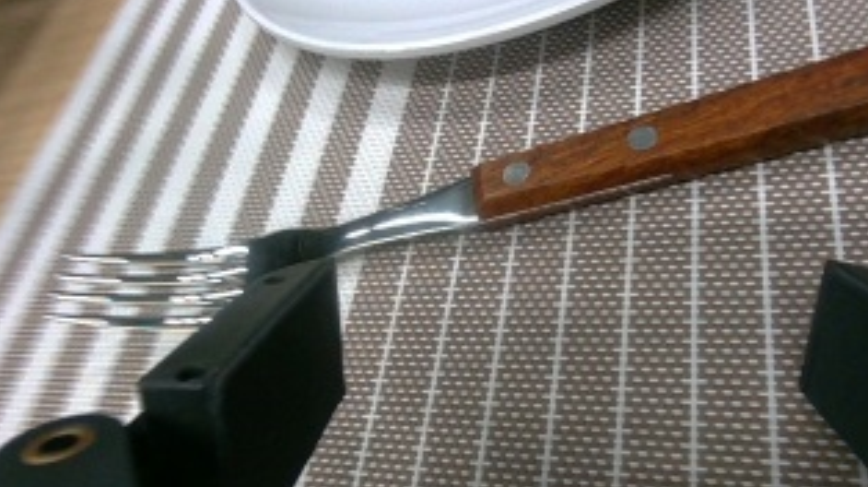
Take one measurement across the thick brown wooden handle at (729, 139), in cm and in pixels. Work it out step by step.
True size ≈ 1.5 cm
Edge pixels: (718, 94), (737, 166)
Size in the image = √((737 − 718)² + (166 − 94)²) = 74 px
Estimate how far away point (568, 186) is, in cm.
12.3
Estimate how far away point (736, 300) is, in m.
0.111
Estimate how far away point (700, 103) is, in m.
0.120
